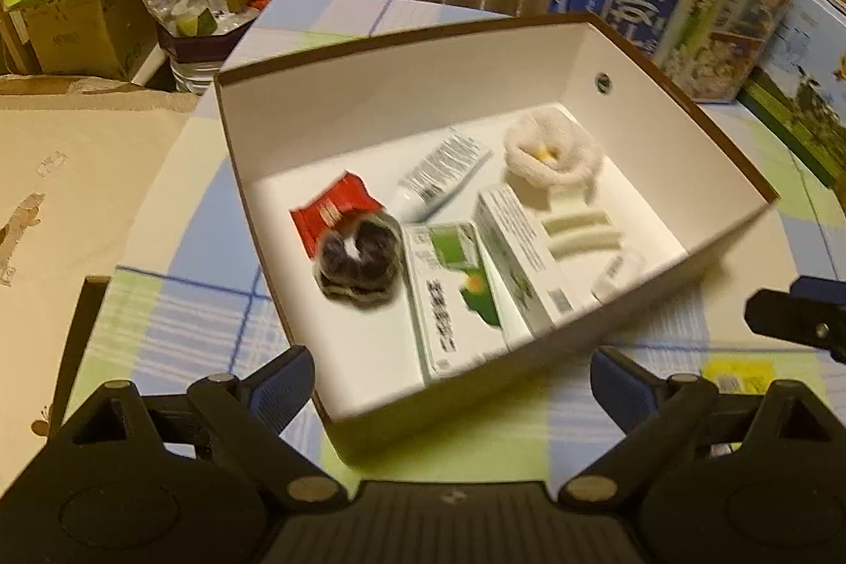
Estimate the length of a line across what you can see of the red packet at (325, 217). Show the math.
True span ≈ 6.1 cm
Edge pixels: (300, 235), (365, 189)
Span in pixels = √((365 - 300)² + (235 - 189)²) = 80 px
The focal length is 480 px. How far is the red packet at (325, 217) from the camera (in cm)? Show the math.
Depth = focal length × true span / span in pixels = 480 × 6.1 / 80 = 36.6 cm
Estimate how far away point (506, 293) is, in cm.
35.0
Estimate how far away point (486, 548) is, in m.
0.049
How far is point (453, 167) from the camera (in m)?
0.405
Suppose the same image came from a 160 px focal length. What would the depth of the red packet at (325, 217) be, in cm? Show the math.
Depth = focal length × true span / span in pixels = 160 × 6.1 / 80 = 12.2 cm
